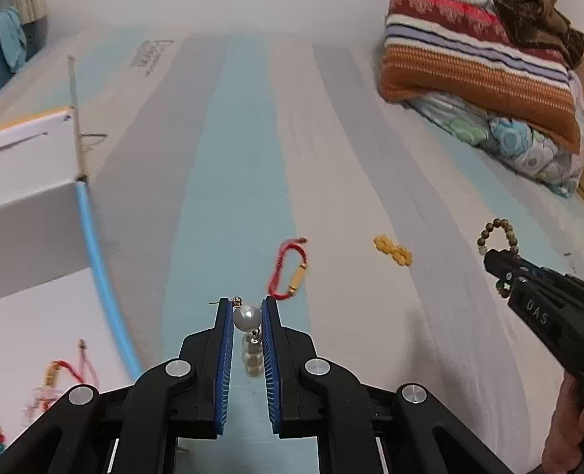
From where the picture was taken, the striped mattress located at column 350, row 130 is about 0.656 m away.
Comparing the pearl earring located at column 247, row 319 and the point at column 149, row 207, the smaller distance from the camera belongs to the pearl earring located at column 247, row 319.
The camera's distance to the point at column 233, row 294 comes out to 0.318 m.
